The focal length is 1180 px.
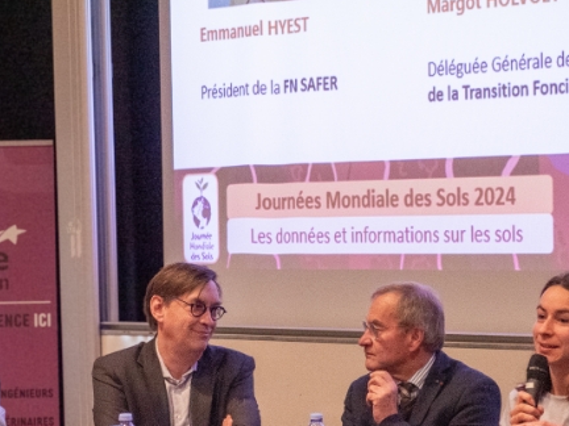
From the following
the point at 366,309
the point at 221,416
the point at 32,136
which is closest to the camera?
the point at 221,416

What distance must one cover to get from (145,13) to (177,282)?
1904mm

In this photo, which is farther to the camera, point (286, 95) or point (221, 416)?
point (286, 95)

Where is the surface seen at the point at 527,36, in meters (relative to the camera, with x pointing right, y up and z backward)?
(0.82, 0.60, -4.01)

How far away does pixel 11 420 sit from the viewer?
4.81m

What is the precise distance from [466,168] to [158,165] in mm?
1490

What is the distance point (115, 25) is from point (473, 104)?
169cm

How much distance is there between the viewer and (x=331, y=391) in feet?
14.4

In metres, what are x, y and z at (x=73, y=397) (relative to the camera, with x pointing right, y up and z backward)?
(-0.88, -0.77, -4.90)

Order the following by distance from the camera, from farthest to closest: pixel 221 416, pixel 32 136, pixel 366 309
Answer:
1. pixel 32 136
2. pixel 366 309
3. pixel 221 416

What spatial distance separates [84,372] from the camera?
4857 millimetres

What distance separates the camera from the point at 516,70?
4.04 m

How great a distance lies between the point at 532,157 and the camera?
4009 millimetres

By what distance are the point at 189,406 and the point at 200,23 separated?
181cm

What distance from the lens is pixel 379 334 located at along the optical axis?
321cm

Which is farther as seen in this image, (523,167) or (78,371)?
(78,371)

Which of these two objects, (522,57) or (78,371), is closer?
(522,57)

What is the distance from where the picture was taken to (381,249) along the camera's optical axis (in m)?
4.31

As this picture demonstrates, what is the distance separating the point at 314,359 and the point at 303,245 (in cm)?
44

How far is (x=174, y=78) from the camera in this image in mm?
4755

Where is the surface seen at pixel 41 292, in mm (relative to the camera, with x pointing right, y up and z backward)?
(-1000, -328, -4853)

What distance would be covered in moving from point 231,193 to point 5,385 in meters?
1.23

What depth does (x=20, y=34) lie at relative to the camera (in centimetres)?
545
